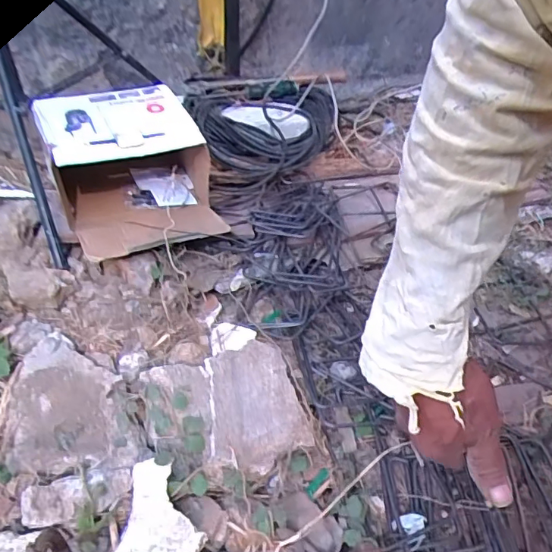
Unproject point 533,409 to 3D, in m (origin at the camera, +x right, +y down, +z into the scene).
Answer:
(0.316, 0.164, 0.618)

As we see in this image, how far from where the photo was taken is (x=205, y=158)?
797 millimetres

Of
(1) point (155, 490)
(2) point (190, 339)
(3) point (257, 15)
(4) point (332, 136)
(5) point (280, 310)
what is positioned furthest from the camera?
(3) point (257, 15)

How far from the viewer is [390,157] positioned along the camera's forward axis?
99.6 centimetres

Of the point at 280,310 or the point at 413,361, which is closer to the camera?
the point at 413,361

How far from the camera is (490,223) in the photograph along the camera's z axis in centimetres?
31.2

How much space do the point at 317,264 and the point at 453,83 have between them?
53.1 cm

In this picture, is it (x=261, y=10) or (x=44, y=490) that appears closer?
(x=44, y=490)

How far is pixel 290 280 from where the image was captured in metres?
0.725

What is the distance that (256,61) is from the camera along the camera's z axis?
3.750 ft

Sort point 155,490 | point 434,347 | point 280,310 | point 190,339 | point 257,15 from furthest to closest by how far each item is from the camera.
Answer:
1. point 257,15
2. point 280,310
3. point 190,339
4. point 155,490
5. point 434,347

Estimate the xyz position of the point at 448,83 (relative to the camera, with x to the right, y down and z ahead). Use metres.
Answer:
(0.095, -0.107, 0.279)

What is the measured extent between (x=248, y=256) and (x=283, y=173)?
8.81 inches

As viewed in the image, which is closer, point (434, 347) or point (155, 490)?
point (434, 347)

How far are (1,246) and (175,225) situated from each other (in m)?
0.264

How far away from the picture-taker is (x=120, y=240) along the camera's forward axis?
740 mm

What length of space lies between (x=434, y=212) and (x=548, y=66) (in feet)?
0.314

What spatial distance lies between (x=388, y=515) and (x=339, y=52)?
1056 mm

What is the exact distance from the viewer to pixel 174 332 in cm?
65.0

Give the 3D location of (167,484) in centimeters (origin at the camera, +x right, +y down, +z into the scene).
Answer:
(-10.1, 19.3, 46.6)

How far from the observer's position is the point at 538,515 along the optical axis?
0.536m

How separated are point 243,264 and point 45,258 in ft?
0.987

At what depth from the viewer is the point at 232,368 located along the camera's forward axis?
23.22 inches
